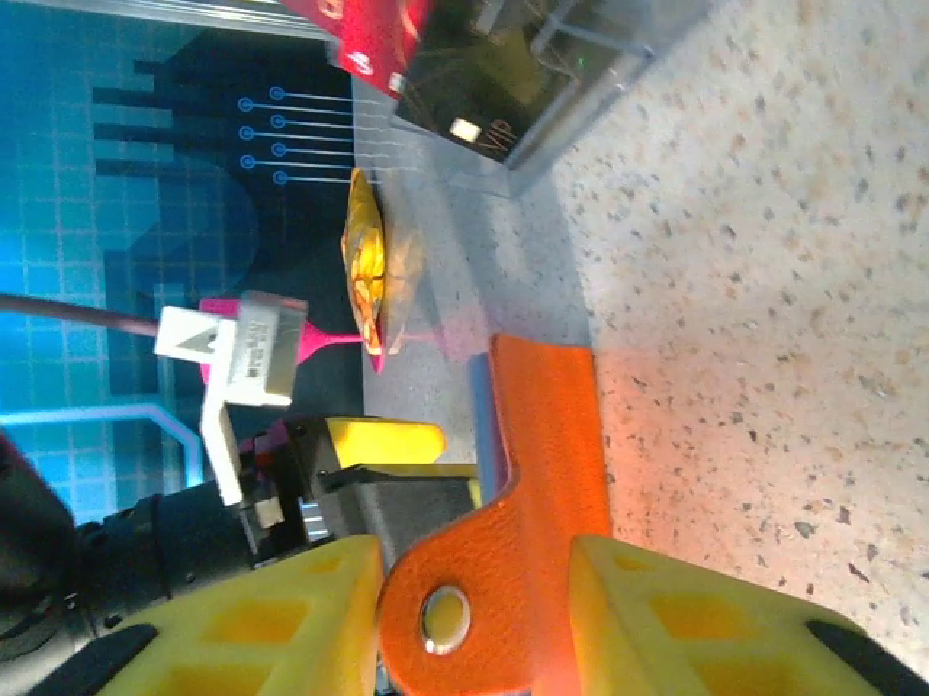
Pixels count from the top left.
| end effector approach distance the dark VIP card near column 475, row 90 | 0.144 m |
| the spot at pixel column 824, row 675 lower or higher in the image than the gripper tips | lower |
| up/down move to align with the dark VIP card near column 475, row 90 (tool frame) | up by 0.067 m |
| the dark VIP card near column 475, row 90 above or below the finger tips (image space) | above |
